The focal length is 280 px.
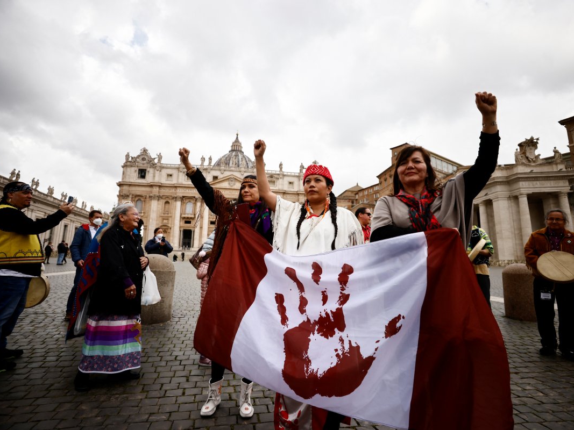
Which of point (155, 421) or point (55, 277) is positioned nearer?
point (155, 421)

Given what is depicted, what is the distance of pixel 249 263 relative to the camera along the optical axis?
2.33m

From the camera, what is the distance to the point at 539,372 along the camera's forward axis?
12.3 feet

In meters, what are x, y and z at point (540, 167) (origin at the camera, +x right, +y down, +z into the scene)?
(24.15, -4.53, 26.60)

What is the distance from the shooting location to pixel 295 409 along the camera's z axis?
197 centimetres

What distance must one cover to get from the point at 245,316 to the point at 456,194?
5.64 feet

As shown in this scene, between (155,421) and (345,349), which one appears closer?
(345,349)

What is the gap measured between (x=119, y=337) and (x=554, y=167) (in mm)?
37021

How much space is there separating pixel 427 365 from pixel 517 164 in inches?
1305

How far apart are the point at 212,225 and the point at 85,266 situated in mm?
63732

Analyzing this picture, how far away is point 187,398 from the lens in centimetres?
291

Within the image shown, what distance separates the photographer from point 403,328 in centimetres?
172

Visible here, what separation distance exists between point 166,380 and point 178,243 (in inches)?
2406

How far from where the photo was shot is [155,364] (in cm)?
382

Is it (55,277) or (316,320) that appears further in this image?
(55,277)

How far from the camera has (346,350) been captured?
1822 mm

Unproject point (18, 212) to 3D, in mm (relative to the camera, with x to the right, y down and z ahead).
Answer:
(-3542, -32, 3572)

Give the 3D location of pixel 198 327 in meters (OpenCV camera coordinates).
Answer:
(-0.67, 0.86, 2.08)

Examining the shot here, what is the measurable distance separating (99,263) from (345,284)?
306cm

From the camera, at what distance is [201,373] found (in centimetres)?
358

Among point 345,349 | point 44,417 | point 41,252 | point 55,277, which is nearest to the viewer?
point 345,349

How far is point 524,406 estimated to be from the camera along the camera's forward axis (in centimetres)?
287

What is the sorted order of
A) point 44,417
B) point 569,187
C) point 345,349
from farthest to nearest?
point 569,187 > point 44,417 > point 345,349
